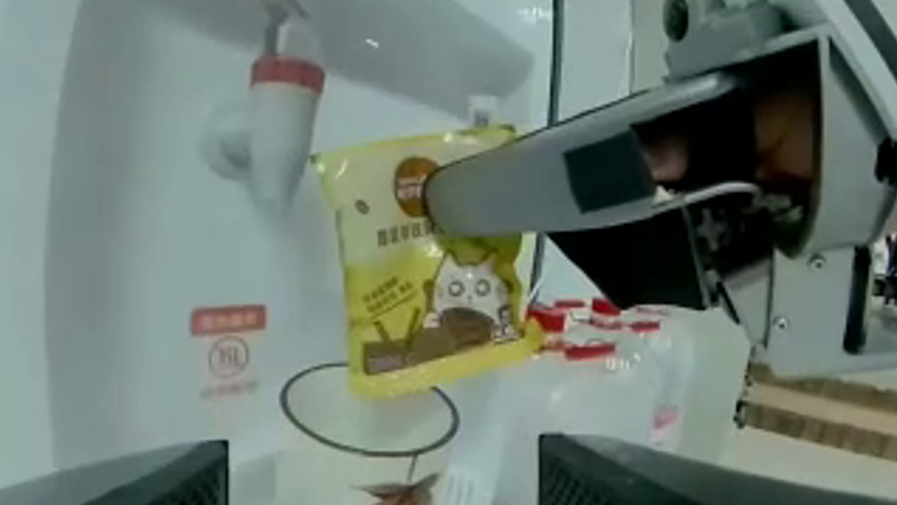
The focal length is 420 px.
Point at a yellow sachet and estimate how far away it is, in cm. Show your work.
Location: (430, 249)
Endpoints: (413, 137), (451, 379)
Size in pixels = √((451 - 413)² + (379 - 137)²) = 245 px
True size ≈ 10.1 cm
Distance from the camera = focal length · true size / size in pixels = 420 · 10.1 / 245 = 17.3 cm
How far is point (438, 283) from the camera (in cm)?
17.4
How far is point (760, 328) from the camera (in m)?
0.119
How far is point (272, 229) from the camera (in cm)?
19.1
